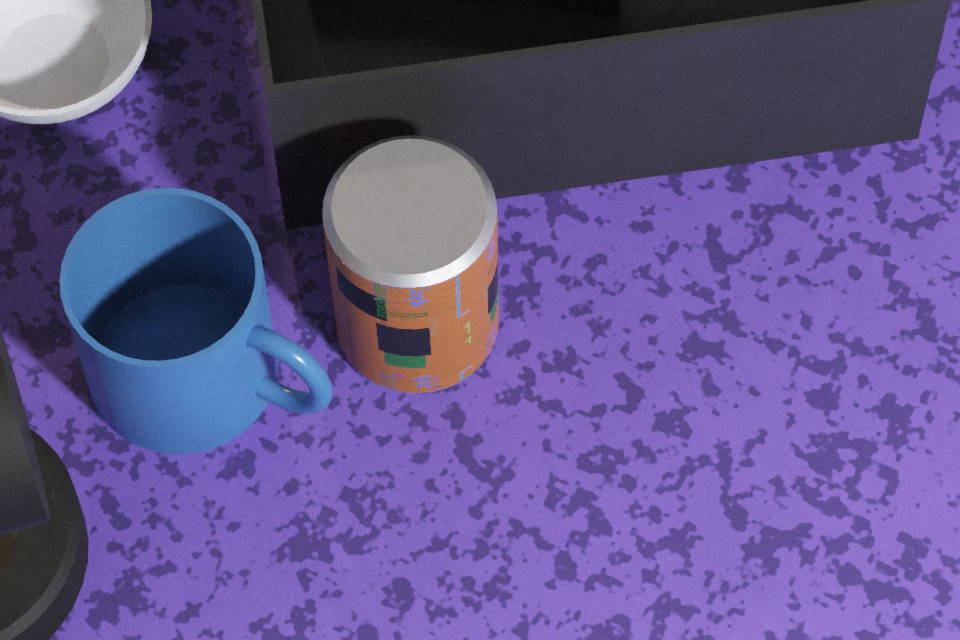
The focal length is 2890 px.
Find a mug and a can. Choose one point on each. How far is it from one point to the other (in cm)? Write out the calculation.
Mug: pixel (175, 306), depth ≈ 131.8 cm
Can: pixel (413, 262), depth ≈ 120.7 cm
Offset across the image ≈ 11.3 cm
Depth offset = 131.8 - 120.7 = 11.1 cm
Straight-line distance = √(offset across the image² + depth offset²) = √(11.3² + 11.1²) = 15.8 cm
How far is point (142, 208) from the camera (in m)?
1.26
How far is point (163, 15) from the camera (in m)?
1.40
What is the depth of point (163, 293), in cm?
132.1
